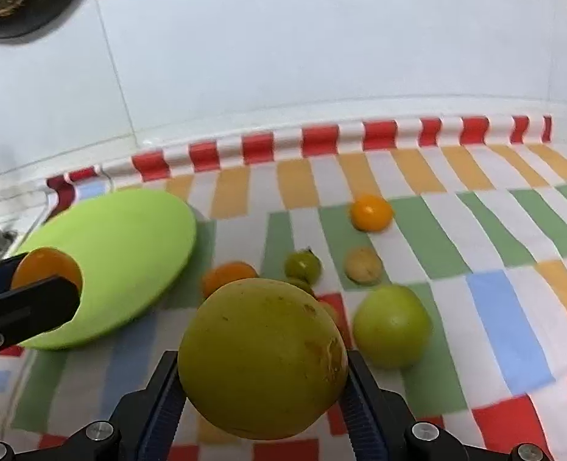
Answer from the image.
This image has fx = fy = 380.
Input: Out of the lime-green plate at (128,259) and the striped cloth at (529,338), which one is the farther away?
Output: The lime-green plate
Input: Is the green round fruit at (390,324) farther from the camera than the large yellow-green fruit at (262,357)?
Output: Yes
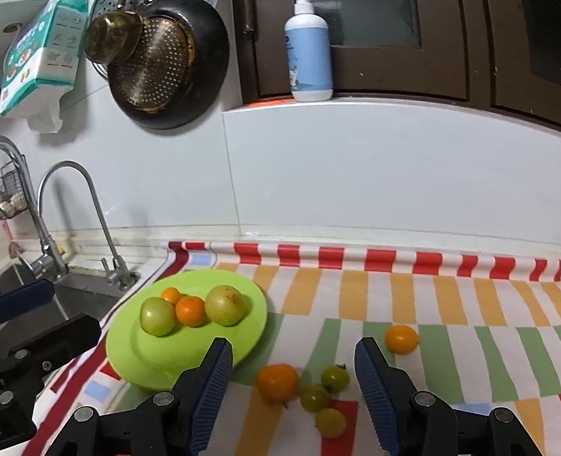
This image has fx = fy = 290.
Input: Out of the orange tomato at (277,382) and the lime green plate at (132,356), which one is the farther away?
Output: The lime green plate
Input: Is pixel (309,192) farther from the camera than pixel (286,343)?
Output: Yes
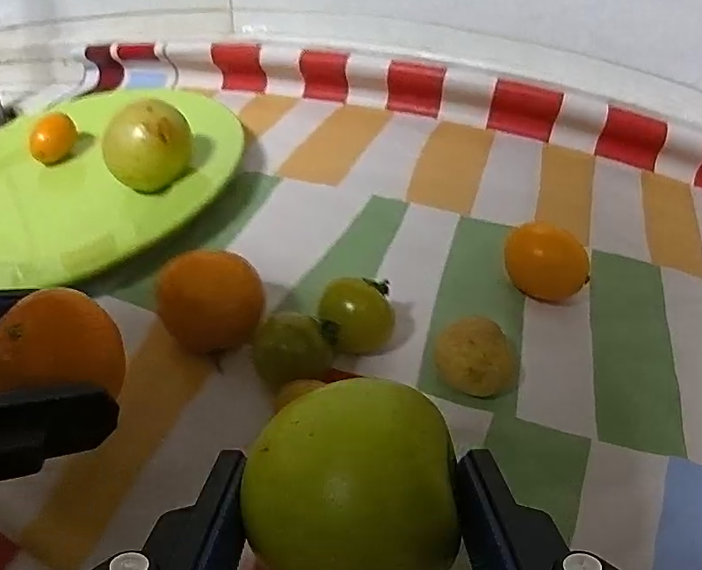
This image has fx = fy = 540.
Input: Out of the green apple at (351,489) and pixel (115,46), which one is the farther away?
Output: Pixel (115,46)
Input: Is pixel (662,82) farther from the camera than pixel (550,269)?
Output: Yes
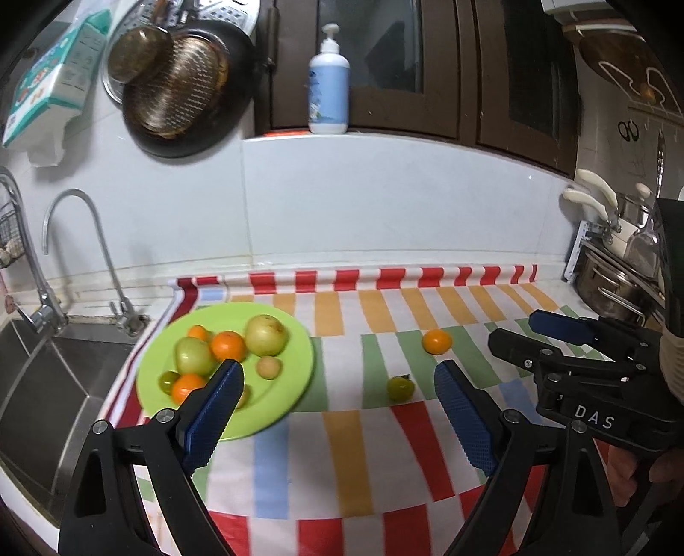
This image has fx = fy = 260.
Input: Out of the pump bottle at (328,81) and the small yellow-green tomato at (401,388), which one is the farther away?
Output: The pump bottle
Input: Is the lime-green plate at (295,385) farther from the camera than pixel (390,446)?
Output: Yes
